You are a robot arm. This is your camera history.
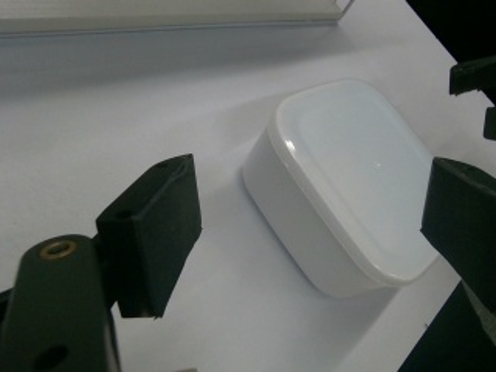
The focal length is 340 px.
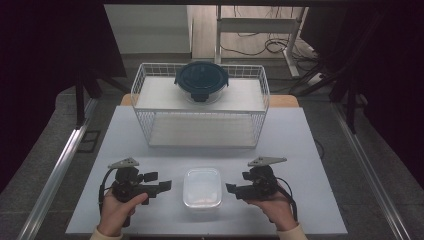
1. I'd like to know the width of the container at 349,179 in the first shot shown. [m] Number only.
0.118
